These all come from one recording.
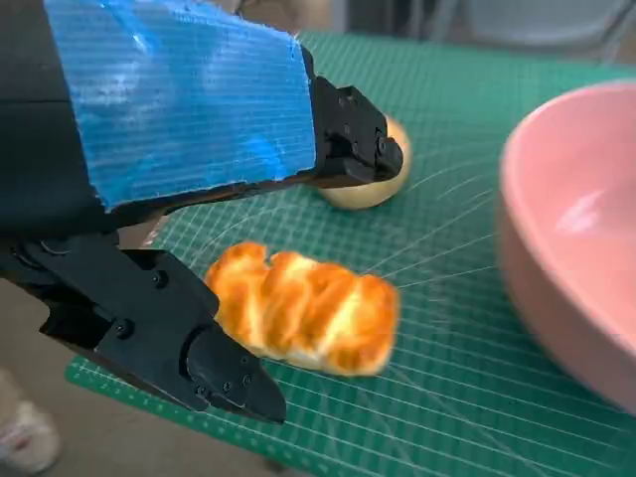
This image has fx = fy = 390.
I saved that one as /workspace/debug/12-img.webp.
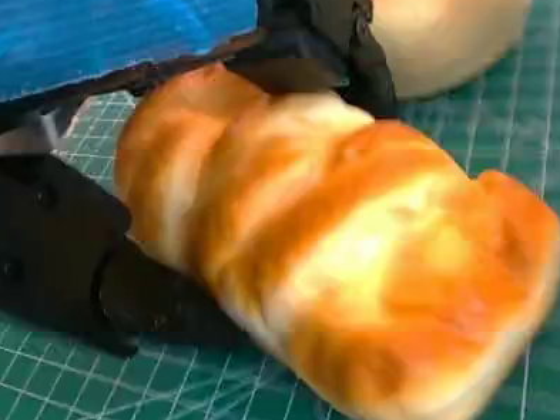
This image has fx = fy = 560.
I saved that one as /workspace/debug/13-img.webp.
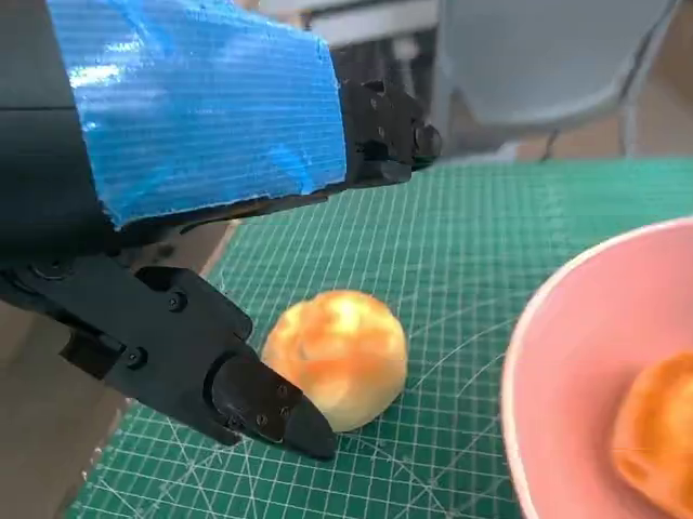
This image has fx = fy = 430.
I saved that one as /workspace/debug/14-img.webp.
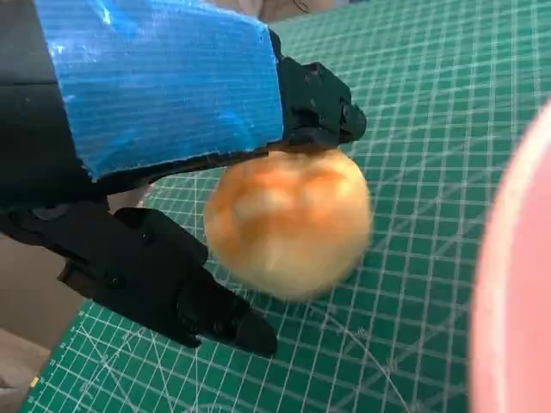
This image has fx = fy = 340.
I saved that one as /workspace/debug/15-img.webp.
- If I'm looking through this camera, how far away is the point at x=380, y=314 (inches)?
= 5.3
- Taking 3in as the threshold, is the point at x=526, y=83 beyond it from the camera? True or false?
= true
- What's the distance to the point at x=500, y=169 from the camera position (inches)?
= 5.9
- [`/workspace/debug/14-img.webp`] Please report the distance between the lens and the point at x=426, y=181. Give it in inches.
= 14.9
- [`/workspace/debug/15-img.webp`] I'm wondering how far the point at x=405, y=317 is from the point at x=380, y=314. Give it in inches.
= 0.4
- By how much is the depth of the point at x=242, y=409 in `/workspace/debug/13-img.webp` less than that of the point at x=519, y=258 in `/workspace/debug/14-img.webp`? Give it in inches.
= 6.2
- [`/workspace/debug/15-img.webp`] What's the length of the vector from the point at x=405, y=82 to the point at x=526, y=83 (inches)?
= 2.4
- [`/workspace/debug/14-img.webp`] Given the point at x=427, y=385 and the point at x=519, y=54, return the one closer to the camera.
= point at x=427, y=385
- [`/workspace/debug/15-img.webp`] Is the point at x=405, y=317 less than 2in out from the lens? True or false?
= false
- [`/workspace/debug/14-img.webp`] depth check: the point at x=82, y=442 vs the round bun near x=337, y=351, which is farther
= point at x=82, y=442
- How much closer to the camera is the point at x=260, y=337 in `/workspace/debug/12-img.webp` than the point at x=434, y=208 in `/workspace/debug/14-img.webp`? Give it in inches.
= 6.0
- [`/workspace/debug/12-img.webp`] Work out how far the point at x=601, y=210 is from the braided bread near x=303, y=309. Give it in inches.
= 8.0
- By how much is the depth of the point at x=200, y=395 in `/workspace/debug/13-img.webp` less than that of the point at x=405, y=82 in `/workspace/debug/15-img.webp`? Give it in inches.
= 2.5
